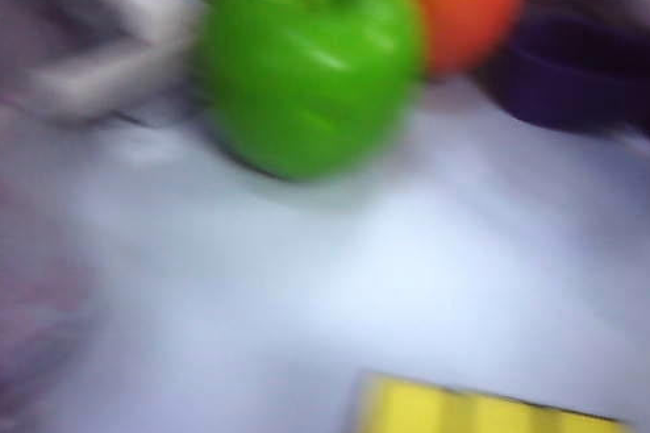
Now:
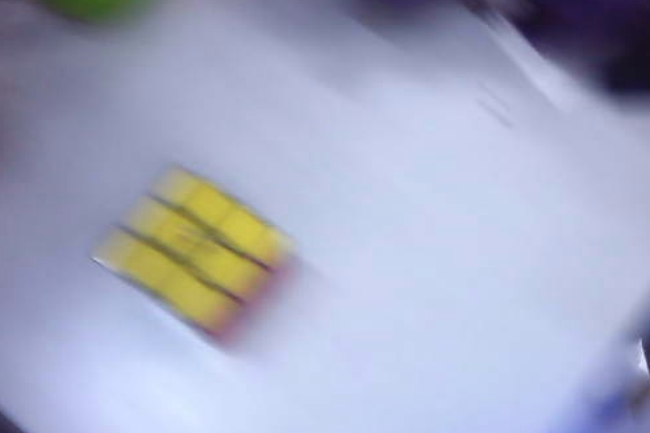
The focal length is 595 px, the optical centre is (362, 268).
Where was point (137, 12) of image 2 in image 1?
[344, 170]
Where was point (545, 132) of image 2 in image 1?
out of view
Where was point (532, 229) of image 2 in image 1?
out of view
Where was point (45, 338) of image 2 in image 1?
out of view
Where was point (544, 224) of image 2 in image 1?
out of view
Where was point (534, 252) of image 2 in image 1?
out of view
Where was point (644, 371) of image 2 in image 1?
out of view
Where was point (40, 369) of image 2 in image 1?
out of view
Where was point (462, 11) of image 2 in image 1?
out of view
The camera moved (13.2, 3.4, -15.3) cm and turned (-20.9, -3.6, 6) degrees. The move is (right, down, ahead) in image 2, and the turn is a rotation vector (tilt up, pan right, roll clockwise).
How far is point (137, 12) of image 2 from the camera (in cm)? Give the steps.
Match in image 1: (344, 170)
Lens distortion: small
Without the rotation = (344, 170) rotated by (20.9, 3.6, -6) degrees = (358, -78)
Shift in x = 358 - 137 = 221 px
Pixels from centre = 358 - 362 = -4 px
Depth = (focal length × move right - pixels from centre × move ahead) / shift = (595 × 13.2 - (-4) × (-15.3)) / 221 = (7854 - 61.2) / 221 = 7792.8 / 221 = 35.3 cm
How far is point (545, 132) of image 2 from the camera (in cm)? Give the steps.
Match in image 1: out of view, so can't triangulate
Estimated depth ≈ 36.3 cm
